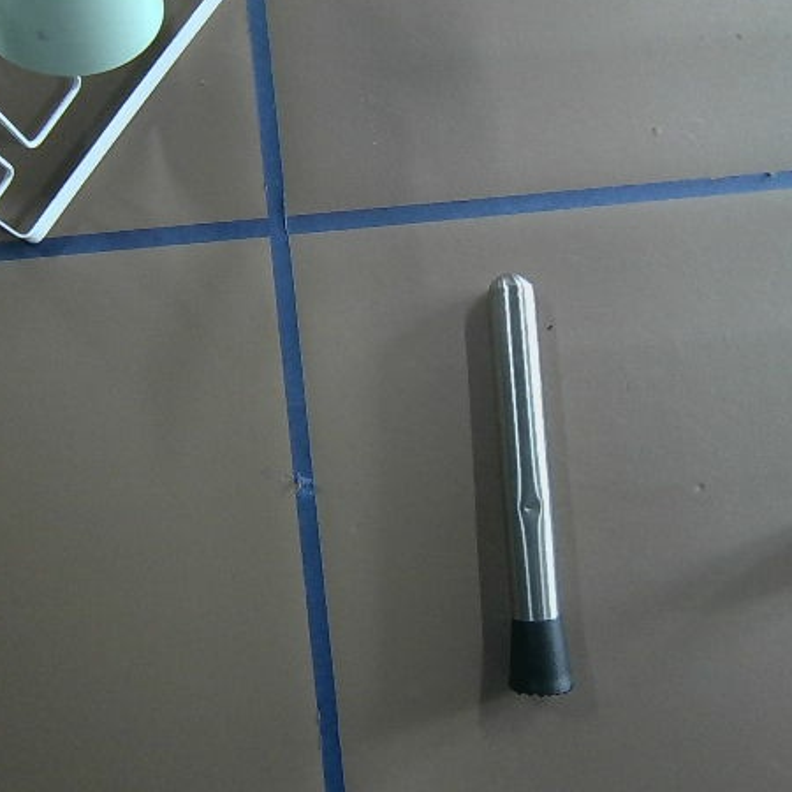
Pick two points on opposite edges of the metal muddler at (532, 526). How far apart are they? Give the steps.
Physical size: about 20.6 cm
Endpoints: (520, 276), (541, 694)
Size in the image = sqrt((541 - 520)^2 + (694 - 276)^2) = 419 px
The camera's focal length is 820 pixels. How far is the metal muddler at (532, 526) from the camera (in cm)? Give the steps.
Depth = focal length * physical size / size in the image = 820 * 20.6 / 419 = 40.3 cm
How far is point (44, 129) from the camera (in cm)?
41.2
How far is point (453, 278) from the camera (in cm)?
43.0
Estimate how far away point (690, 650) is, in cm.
42.6
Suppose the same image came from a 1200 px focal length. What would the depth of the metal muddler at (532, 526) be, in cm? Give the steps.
Depth = focal length * physical size / size in the image = 1200 * 20.6 / 419 = 59.0 cm
